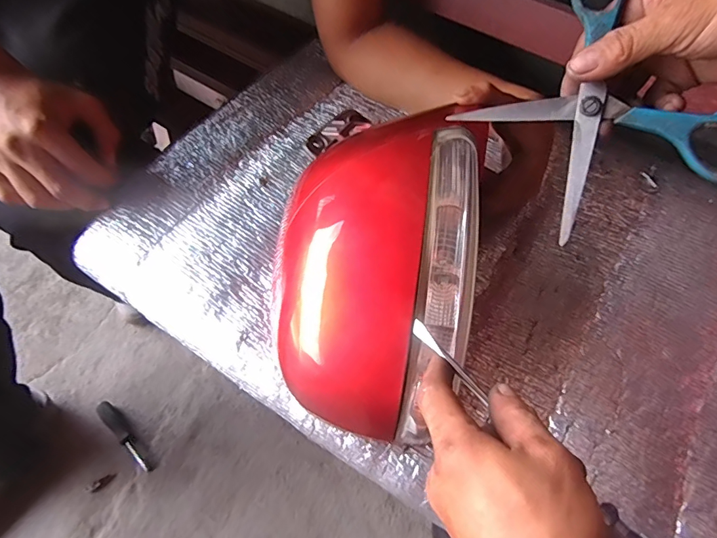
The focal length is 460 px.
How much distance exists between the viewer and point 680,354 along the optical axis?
0.371 meters

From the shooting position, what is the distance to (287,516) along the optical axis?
0.725 metres

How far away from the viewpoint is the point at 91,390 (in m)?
0.857

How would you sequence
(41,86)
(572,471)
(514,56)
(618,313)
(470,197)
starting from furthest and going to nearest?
(514,56)
(41,86)
(618,313)
(470,197)
(572,471)

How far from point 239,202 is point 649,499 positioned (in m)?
0.437

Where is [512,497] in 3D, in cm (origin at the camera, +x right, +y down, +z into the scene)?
(7.0, 10.4, 20.2)

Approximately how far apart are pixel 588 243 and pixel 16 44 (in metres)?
0.628

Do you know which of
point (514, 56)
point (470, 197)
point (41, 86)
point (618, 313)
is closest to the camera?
point (470, 197)

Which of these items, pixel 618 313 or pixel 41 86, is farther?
pixel 41 86

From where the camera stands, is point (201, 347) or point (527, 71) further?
point (527, 71)

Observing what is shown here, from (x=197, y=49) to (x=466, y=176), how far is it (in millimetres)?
512

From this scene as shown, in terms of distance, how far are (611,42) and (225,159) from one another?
15.02 inches

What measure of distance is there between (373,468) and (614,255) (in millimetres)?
299

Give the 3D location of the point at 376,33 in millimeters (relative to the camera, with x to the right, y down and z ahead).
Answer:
(22, -264, 510)

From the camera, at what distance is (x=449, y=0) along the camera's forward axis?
1.710 feet

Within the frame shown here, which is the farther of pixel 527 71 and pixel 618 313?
pixel 527 71

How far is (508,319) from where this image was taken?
403 millimetres

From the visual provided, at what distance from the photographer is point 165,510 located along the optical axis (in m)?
0.737

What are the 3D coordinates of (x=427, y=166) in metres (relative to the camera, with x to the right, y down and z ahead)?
(0.054, -0.079, 0.350)

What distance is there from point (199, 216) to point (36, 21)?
280 mm

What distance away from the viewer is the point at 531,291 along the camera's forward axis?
1.359 ft

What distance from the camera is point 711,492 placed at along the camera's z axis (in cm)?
31.6

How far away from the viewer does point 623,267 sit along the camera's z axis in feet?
1.364
